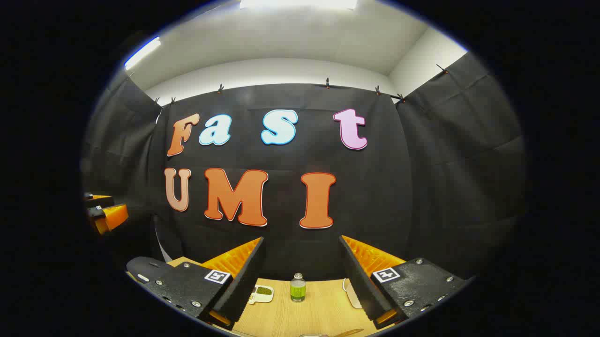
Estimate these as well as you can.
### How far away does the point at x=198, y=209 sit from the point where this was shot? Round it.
Approximately 66 centimetres.

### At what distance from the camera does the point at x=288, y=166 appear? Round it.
Approximately 71 centimetres.

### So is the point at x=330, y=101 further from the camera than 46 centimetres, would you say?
Yes.

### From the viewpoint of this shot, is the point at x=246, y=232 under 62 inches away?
Yes.

